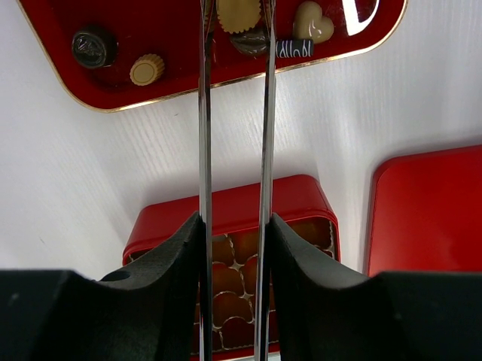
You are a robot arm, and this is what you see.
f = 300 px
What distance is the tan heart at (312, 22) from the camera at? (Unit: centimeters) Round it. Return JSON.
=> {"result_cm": 20}
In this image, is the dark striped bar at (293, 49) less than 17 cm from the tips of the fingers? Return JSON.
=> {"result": true}
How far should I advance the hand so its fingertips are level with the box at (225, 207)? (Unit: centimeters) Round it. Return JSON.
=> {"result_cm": 7}
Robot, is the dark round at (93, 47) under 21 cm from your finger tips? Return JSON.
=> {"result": true}
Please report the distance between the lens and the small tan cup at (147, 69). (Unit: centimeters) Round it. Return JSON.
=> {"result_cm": 20}
